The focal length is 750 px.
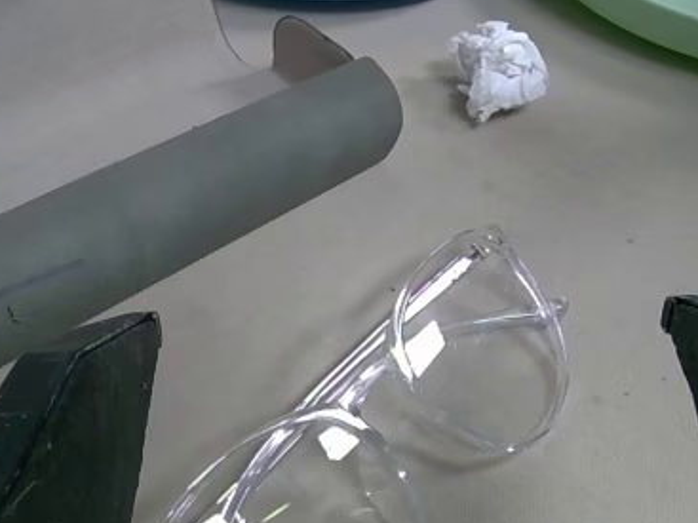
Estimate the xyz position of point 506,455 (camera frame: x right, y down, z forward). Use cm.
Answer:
(3.5, 4.3, 16.7)

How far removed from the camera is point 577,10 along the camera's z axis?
0.305 metres

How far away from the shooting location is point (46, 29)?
0.221 m

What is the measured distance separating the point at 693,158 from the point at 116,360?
21.6 cm

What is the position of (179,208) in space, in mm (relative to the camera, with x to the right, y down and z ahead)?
(-39, -12, 174)

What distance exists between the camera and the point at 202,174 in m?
0.177

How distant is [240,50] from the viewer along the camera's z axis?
0.858 ft

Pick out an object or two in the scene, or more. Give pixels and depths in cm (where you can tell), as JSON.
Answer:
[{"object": "case", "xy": [52, 204], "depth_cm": 16.1}, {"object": "glasses", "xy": [356, 434]}]

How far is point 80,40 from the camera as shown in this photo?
0.752ft

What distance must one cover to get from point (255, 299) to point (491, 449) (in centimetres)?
6.7

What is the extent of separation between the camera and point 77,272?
158 mm

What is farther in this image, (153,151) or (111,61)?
(111,61)

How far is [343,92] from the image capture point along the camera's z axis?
0.201m

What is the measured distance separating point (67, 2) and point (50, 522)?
0.641 ft

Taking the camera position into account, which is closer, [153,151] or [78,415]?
[78,415]

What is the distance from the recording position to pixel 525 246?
0.692 feet

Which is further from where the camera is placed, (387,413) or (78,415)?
(387,413)

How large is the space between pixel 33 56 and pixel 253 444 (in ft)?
0.454
